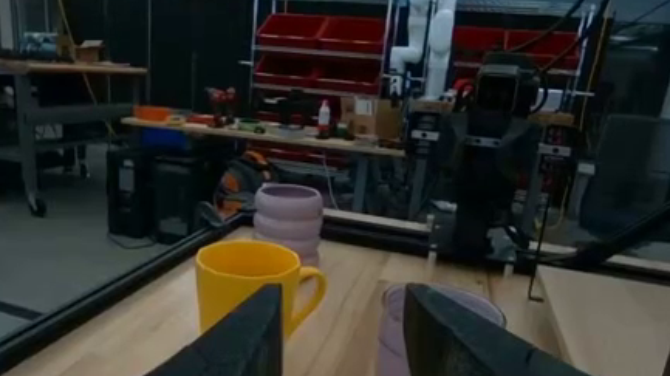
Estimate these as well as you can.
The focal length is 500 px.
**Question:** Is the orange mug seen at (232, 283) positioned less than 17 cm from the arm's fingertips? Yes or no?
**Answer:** no

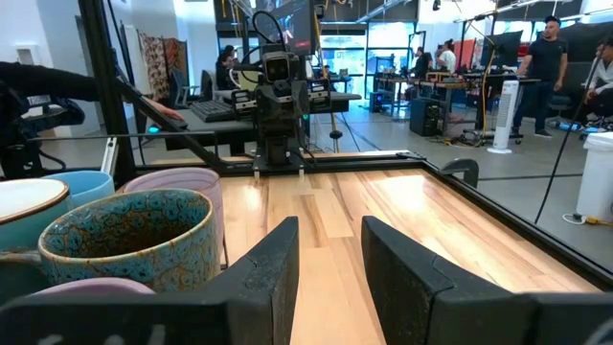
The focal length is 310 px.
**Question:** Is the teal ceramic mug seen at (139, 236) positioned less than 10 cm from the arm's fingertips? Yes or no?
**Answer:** no

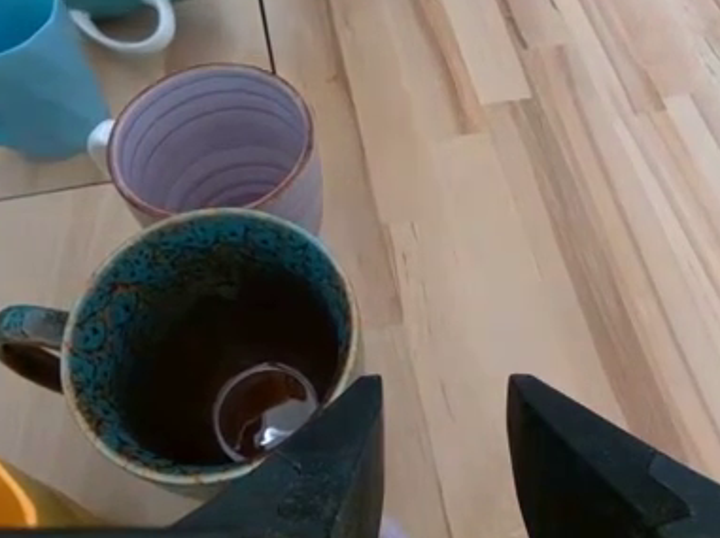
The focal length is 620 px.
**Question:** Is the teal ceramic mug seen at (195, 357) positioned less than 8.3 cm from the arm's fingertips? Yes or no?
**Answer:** no

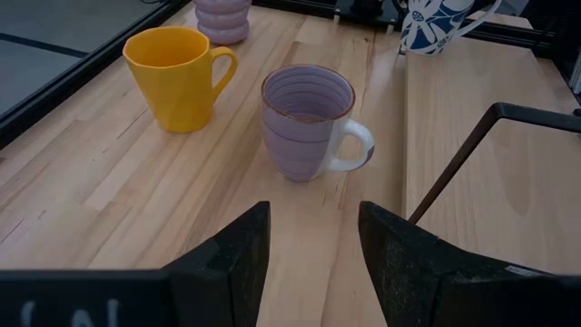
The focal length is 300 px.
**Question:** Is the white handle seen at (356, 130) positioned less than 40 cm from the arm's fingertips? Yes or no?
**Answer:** yes

